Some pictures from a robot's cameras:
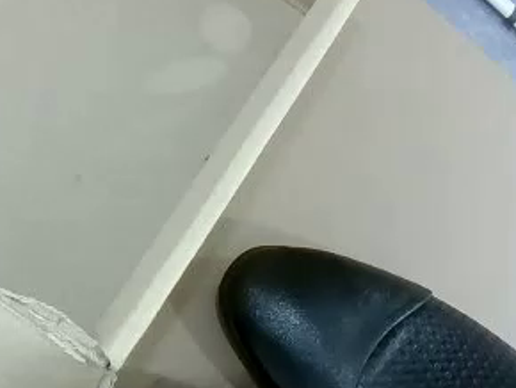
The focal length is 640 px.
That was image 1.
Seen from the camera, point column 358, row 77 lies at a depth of 0.332 m.
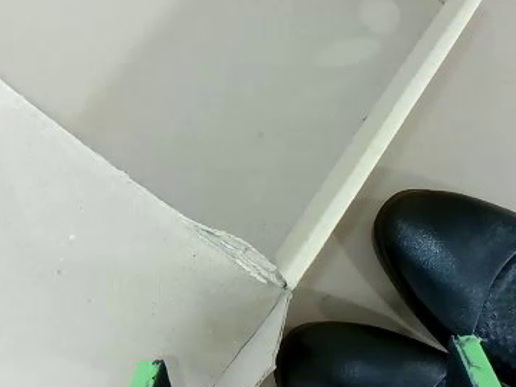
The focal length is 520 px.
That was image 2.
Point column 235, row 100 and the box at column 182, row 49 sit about 0.043 m from each other.
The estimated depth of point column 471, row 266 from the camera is 0.230 m.
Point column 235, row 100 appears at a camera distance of 0.281 m.
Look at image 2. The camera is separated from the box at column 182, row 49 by 0.284 m.
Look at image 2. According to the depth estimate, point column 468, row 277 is 0.228 m from the camera.
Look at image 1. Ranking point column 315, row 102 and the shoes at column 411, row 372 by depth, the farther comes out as point column 315, row 102.
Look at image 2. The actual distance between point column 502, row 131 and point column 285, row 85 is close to 0.133 m.
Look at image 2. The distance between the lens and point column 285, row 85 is 0.284 m.
